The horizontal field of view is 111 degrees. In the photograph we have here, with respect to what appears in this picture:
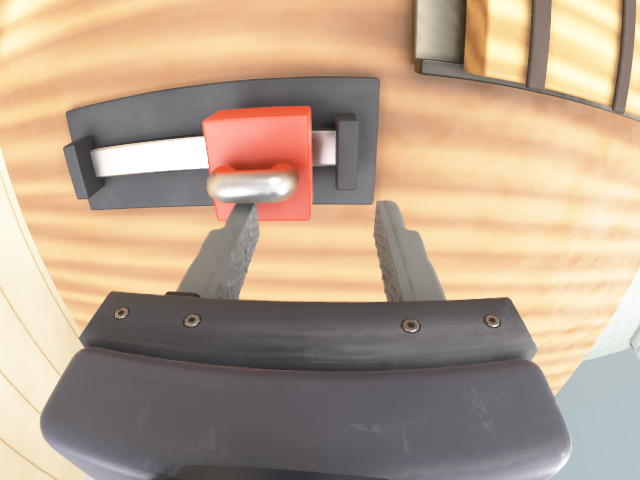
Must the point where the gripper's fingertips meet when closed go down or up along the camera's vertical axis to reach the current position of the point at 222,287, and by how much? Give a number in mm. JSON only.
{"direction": "down", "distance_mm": 27}

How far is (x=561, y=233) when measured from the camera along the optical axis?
9.86 inches

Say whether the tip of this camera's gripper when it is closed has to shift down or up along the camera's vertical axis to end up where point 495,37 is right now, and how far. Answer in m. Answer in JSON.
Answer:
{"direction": "up", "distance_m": 0.088}

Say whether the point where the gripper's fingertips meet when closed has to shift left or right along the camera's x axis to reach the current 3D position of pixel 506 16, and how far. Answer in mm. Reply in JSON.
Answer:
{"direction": "right", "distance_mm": 93}

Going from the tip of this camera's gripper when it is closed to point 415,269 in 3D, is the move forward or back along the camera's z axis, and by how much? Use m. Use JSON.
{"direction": "back", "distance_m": 0.055}

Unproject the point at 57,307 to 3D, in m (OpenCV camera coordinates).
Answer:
(-1.180, 0.303, 1.132)

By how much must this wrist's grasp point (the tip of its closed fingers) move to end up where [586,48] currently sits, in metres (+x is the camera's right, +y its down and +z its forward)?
(0.149, -0.095, -0.046)

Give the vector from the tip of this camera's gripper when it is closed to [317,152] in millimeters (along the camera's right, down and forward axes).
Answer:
(0, -44, 40)

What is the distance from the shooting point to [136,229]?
0.849ft

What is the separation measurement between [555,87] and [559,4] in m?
0.048

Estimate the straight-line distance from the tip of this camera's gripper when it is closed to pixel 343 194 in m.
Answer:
0.072

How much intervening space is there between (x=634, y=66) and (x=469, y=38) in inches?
4.57

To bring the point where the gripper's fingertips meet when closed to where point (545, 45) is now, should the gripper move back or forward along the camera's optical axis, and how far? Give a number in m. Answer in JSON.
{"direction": "back", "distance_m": 0.045}

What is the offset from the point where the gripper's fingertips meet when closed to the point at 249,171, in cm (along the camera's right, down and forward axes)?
(-3.1, -2.1, -1.5)

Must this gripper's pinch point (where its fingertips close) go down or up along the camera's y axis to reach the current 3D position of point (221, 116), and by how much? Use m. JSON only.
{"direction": "up", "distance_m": 0.053}

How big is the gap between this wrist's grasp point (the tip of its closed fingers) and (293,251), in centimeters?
10.7

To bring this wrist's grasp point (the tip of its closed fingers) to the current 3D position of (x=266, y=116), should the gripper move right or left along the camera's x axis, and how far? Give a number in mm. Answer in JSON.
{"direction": "left", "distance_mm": 24}

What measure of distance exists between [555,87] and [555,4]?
47mm

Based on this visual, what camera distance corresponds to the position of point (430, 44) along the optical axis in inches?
6.64

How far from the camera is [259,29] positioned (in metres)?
0.177
